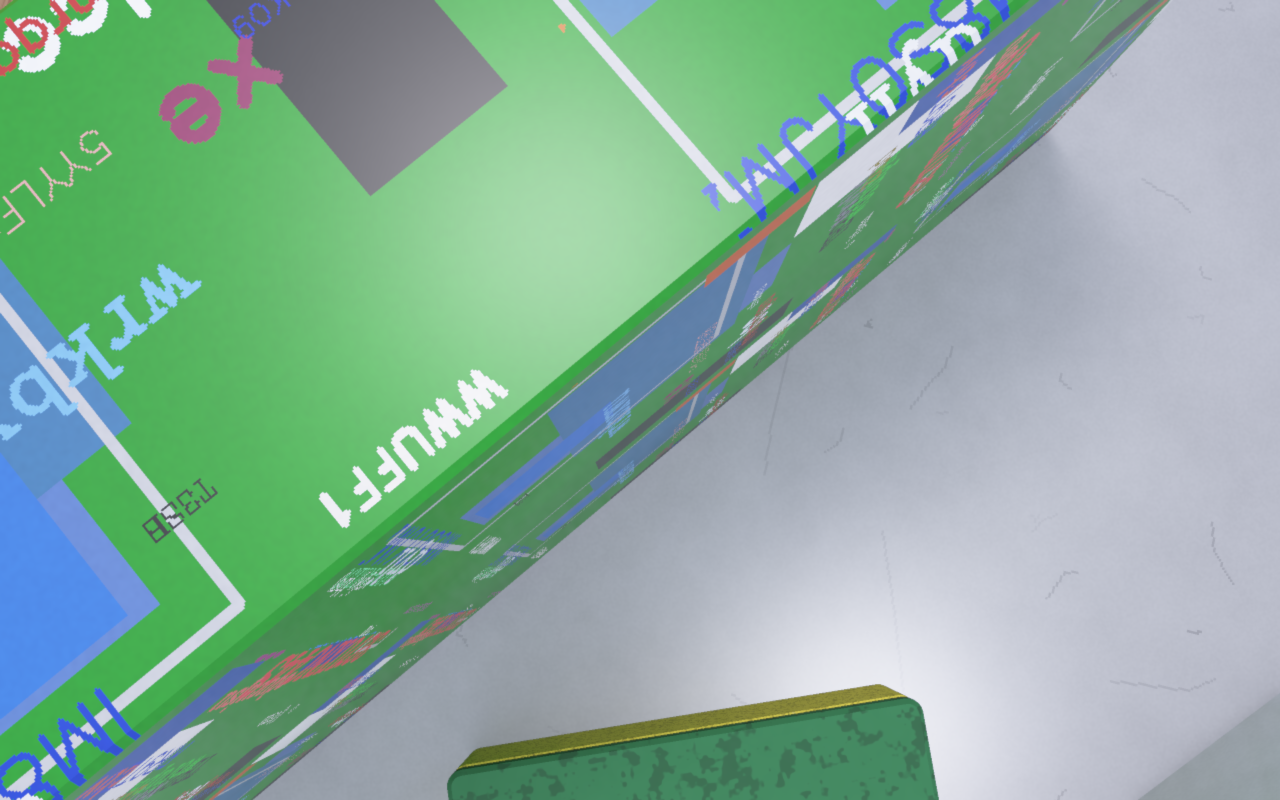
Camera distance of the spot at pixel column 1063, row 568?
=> 30.5cm
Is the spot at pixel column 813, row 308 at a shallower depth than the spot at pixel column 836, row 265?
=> no
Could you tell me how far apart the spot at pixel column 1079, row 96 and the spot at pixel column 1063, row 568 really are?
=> 10.4cm
